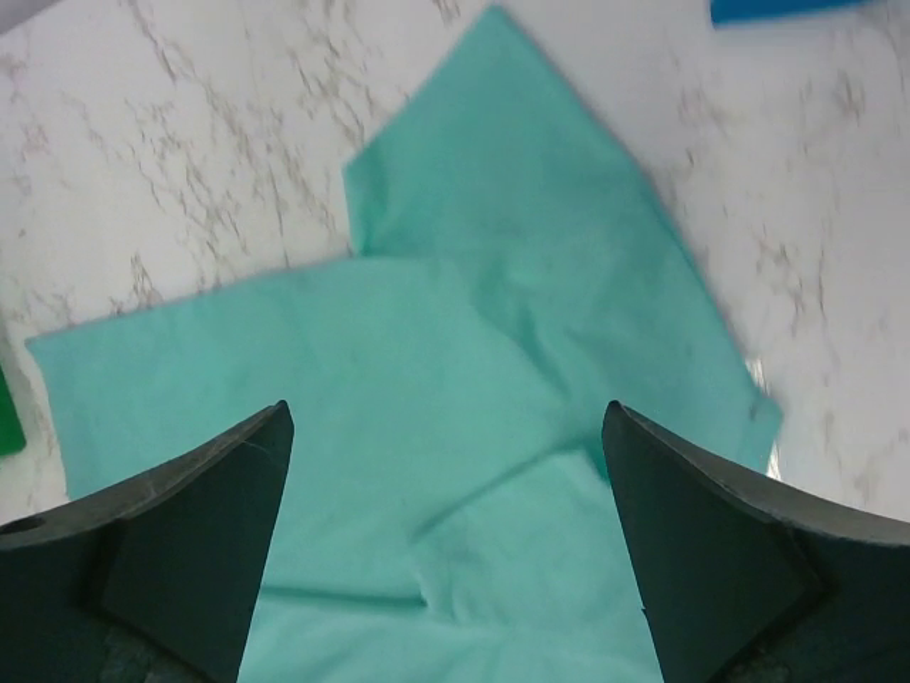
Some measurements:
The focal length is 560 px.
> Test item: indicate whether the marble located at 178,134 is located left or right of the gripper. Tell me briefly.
Left, as far as I can tell.
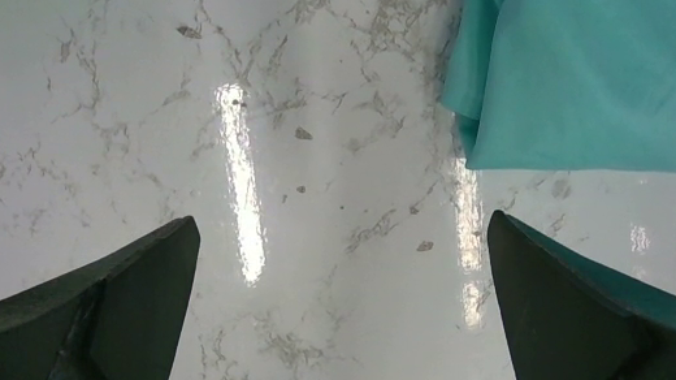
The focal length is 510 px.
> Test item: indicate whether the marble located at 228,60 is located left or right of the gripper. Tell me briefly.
Left, as far as I can tell.
